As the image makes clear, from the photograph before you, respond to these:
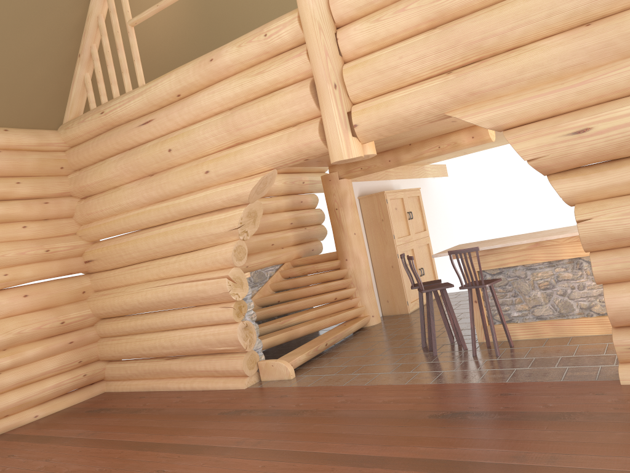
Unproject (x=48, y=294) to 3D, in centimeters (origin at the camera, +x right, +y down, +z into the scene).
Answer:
(-415, 90, 849)

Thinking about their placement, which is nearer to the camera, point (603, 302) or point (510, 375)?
point (510, 375)

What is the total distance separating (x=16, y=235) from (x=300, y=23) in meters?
5.32

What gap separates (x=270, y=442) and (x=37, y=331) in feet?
15.8

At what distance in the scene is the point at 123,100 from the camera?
8.11 m

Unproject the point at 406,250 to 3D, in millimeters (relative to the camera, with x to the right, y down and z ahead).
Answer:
(1850, 291, 10974)

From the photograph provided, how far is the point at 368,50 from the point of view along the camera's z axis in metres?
6.03

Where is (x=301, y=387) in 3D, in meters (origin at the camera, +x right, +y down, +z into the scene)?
(-0.17, 1.89, 6.83)

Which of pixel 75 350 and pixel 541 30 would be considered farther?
pixel 75 350

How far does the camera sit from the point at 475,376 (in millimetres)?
5867

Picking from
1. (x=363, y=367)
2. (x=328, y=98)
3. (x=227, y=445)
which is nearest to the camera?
(x=227, y=445)

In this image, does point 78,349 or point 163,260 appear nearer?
point 163,260

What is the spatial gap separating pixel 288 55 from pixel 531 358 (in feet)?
14.7

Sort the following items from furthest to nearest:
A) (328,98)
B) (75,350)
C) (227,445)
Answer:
(75,350), (328,98), (227,445)

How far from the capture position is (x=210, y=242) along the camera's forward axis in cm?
762

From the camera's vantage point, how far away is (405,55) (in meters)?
5.64

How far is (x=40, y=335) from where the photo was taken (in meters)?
8.24

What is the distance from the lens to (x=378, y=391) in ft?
19.8

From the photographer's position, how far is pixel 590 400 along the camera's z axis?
4.60 meters

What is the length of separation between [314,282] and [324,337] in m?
1.61

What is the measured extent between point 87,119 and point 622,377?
798cm

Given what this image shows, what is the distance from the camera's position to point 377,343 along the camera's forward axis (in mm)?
8425

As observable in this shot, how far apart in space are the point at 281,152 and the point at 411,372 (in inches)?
121
